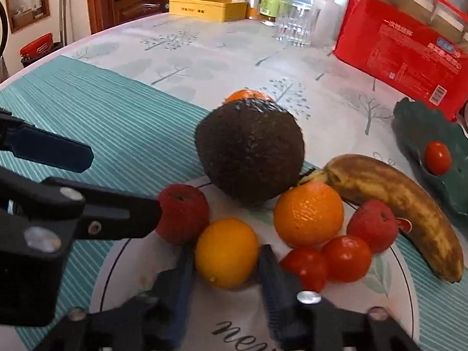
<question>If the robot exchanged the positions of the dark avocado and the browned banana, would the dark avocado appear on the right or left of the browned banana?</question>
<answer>right</answer>
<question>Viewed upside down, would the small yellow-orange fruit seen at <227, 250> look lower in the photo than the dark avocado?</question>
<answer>no</answer>
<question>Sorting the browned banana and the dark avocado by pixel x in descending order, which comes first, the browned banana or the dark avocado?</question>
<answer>the browned banana</answer>
